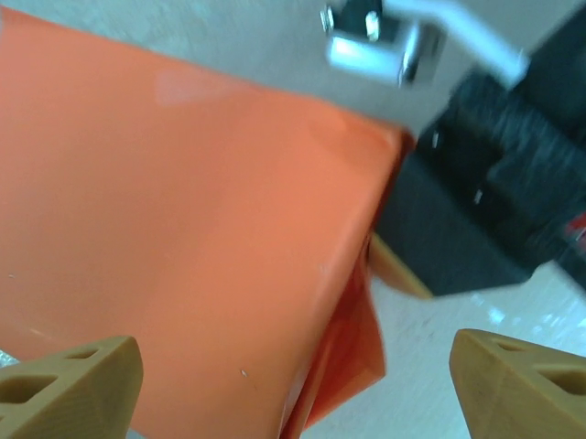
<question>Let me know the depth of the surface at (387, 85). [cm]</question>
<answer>About 22.8 centimeters from the camera.</answer>
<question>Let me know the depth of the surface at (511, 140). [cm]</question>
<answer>About 9.6 centimeters from the camera.</answer>
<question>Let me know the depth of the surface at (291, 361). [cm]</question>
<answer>About 12.7 centimeters from the camera.</answer>
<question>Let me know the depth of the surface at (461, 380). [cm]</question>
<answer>About 8.9 centimeters from the camera.</answer>
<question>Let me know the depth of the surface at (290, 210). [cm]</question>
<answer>About 14.1 centimeters from the camera.</answer>
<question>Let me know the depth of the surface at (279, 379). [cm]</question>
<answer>About 12.6 centimeters from the camera.</answer>
